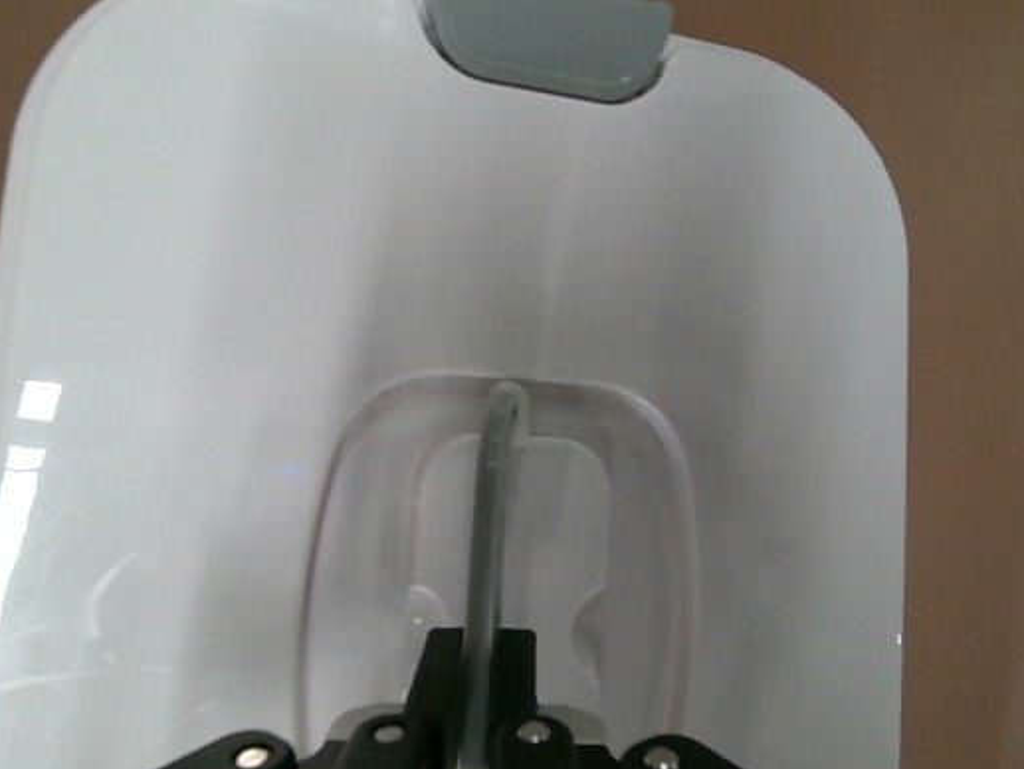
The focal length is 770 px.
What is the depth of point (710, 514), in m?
0.210
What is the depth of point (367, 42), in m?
0.179
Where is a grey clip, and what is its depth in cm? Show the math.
Pixel: (510, 26)
Opposite edges: (426, 7), (660, 60)
Size in pixels = sqrt((660 - 426)^2 + (60 - 7)^2) = 240 px
Real size ≈ 5.9 cm
Distance from the camera = focal length * real size / size in pixels = 770 * 5.9 / 240 = 18.9 cm
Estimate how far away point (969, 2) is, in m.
0.430
